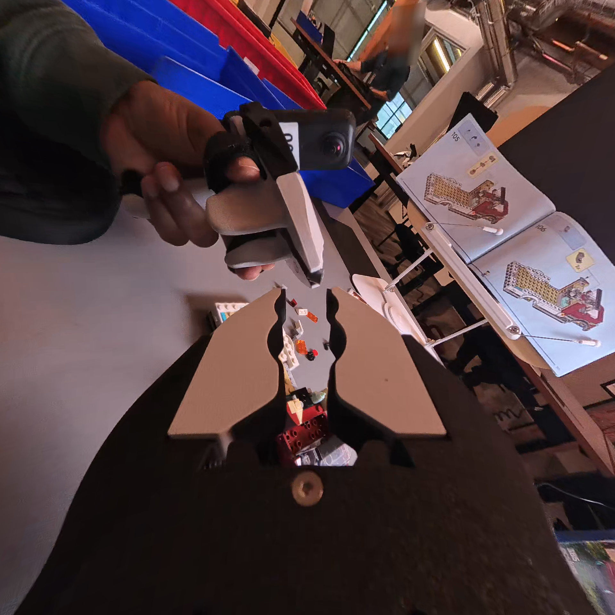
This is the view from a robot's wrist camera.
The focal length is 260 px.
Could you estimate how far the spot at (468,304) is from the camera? roughly 62.3 inches
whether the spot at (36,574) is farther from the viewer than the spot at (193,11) no
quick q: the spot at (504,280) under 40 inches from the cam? yes
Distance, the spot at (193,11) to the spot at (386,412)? roughly 32.3 inches
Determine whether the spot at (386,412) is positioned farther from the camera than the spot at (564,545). no
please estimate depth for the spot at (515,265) roughly 14.0 inches
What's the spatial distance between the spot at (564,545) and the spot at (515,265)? roughly 15.6 inches
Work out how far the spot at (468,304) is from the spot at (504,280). roughly 55.7 inches
